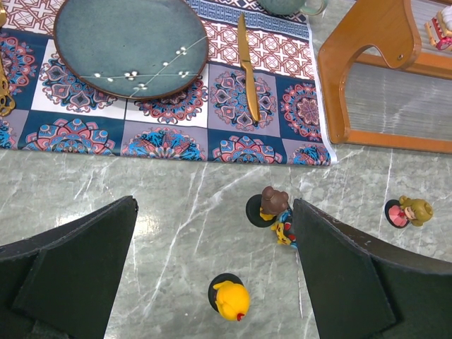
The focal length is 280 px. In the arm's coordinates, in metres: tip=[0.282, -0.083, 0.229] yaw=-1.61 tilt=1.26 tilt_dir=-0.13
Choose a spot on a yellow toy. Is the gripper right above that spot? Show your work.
Yellow toy: at (228, 294)
Going straight down, the gripper lands at: (175, 245)
Gap right in the image ≈ 0.056 m
Gap up in the image ≈ -0.055 m
Image right, in the arm's axes = (cos(yaw), sin(yaw)) = (cos(-1.61), sin(-1.61)) = (-0.039, -0.999)
Image up, in the arm's axes = (-sin(yaw), cos(yaw)) = (0.999, -0.039)
Move = gap right * image right + gap up * image up = 0.056 * (-0.039, -0.999) + (-0.055) * (0.999, -0.039) = (-0.057, -0.054) m
Goal = tip + move = (0.282, -0.083) + (-0.057, -0.054) = (0.225, -0.137) m
Length of the move = sqrt((-0.057)^2 + (-0.054)^2) = 0.079 m
Lined up (within 0.02 m)? 0.079 >= 0.02, so no
